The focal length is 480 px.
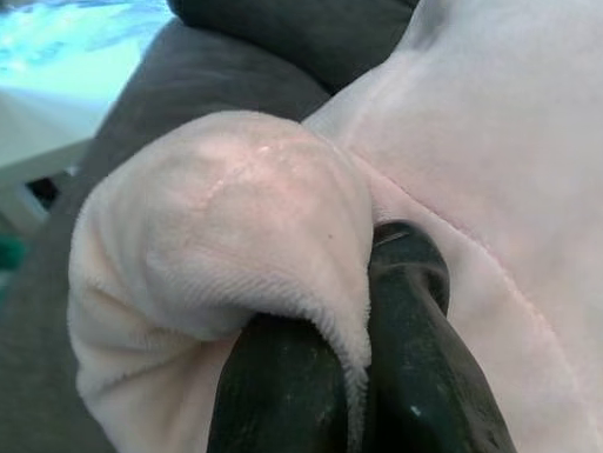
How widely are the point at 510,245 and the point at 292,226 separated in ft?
0.195

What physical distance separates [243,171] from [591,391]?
0.074 meters

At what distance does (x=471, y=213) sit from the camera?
0.338 feet

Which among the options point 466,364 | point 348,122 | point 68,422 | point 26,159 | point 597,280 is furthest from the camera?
point 26,159

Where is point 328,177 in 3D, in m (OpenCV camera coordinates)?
(0.004, -0.007, 0.072)

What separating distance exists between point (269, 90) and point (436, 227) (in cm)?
44.2

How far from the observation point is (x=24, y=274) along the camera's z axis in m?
0.347

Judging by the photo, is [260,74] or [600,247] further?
[260,74]

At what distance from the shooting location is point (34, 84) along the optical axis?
3.195ft

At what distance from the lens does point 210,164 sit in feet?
0.236

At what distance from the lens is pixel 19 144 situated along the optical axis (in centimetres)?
85.5

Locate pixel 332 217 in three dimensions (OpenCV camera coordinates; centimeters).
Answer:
(0.4, -0.1, 6.7)

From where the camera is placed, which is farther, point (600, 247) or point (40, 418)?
point (40, 418)

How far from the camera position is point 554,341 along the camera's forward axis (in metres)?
0.091

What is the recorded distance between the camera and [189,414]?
10.4 cm

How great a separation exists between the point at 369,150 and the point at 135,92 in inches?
18.28

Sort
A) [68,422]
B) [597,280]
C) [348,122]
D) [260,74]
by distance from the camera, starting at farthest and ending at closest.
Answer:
1. [260,74]
2. [68,422]
3. [348,122]
4. [597,280]

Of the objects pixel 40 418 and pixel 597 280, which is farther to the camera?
pixel 40 418

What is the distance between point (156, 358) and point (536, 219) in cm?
8.7

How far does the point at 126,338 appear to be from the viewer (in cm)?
9.7

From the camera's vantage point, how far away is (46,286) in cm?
32.5

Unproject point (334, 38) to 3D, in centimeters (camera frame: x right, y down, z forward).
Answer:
(3.6, -20.9, 53.1)

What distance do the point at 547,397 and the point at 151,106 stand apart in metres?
0.463
